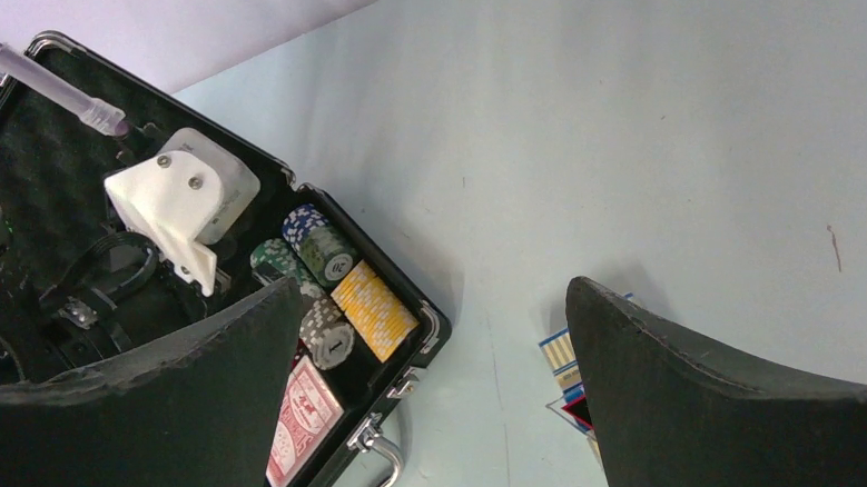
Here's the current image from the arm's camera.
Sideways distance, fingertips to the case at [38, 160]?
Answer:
left by 287 mm
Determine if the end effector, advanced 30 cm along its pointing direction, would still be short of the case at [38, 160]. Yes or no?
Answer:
no
